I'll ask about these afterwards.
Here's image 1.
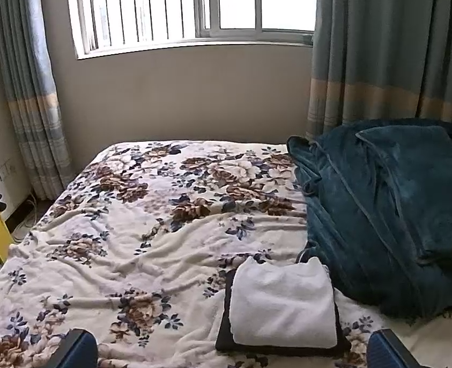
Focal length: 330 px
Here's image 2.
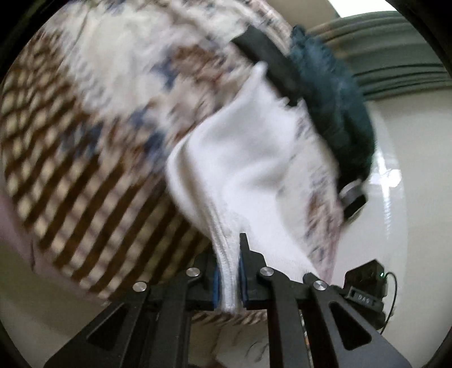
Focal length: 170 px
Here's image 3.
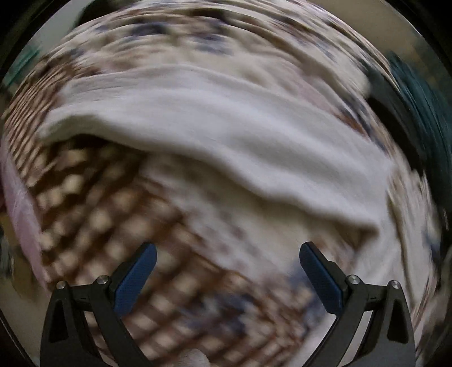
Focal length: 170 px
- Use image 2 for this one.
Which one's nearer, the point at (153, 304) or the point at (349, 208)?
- The point at (153, 304)
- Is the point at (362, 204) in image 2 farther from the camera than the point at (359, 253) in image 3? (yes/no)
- Yes
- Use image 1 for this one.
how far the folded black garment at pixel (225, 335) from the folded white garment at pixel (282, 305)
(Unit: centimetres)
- 15.2 cm
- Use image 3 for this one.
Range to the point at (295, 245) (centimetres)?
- 14.2 cm
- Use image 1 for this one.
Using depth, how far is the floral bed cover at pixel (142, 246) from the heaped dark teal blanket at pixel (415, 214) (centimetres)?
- 83.6 cm
